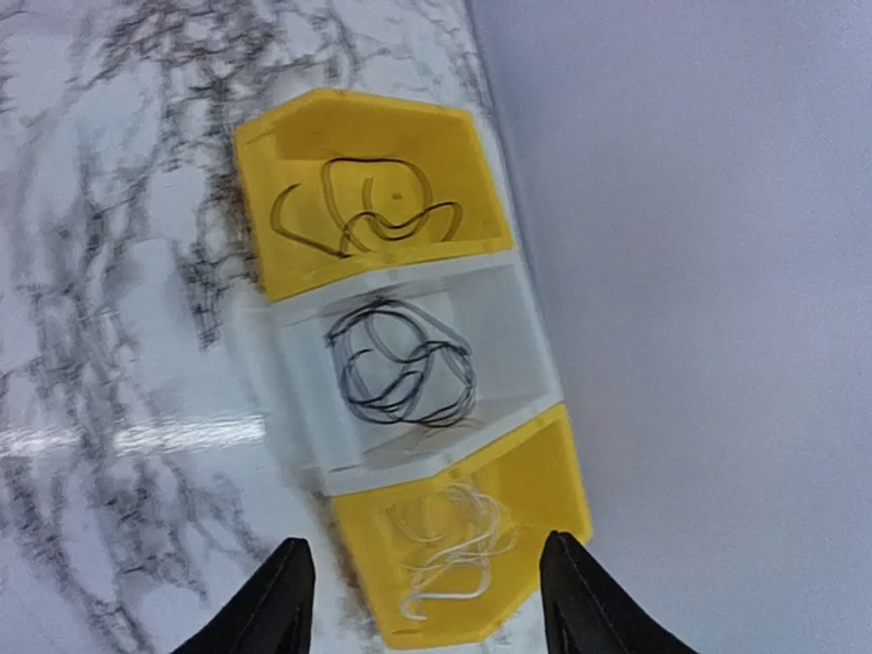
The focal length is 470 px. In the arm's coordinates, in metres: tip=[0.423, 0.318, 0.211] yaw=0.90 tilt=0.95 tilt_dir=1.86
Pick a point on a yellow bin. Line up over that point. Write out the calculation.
Yellow bin: at (361, 183)
Spot straight below the gripper: (214, 488)
Gap right in the picture: about 0.090 m
Gap up in the picture: about 0.227 m
Picture right, in the arm's axes = (cos(yaw), sin(yaw)) = (cos(0.90), sin(0.90)) = (0.622, 0.783)
Picture up, in the arm's axes = (-sin(yaw), cos(yaw)) = (-0.783, 0.622)
Move = gap right * picture right + gap up * picture up = 0.090 * (0.622, 0.783) + 0.227 * (-0.783, 0.622) = (-0.122, 0.212) m
New position = tip + move = (0.423, 0.318) + (-0.122, 0.212) = (0.301, 0.530) m
Distance to move = sqrt((-0.122)^2 + 0.212^2) = 0.245 m
Lined up to begin with (within 0.02 m)? 0.245 >= 0.02, so no
